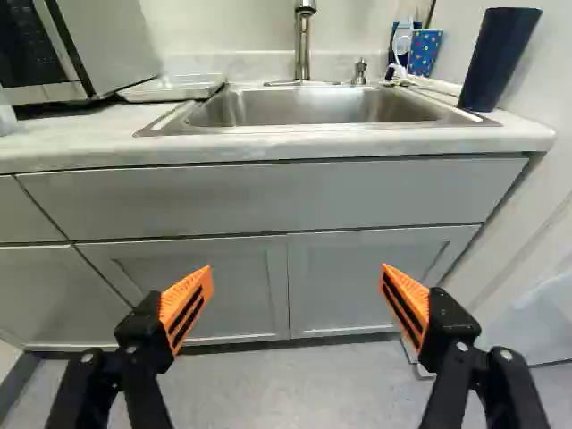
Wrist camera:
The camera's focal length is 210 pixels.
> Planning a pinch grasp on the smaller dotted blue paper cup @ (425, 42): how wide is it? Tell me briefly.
The smaller dotted blue paper cup @ (425, 42): about 3.1 inches.
